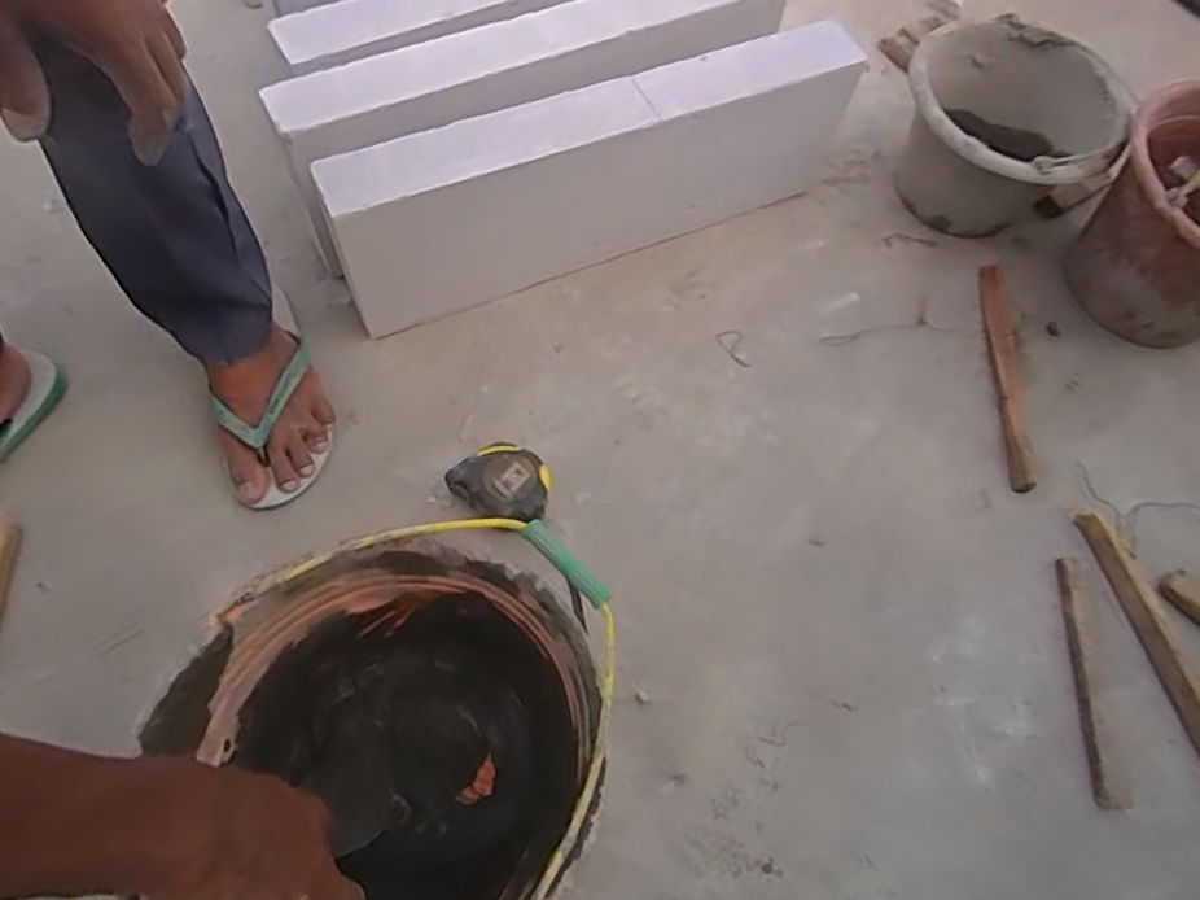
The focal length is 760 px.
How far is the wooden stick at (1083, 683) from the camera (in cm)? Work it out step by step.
Edges: (1061, 557), (1106, 809)
Physical span ≈ 24.6 cm
Span in the image = √((1106 − 1061)² + (809 − 557)²) = 256 px
Distance = focal length × physical span ÷ span in the image = 760 × 24.6 ÷ 256 = 73.0 cm
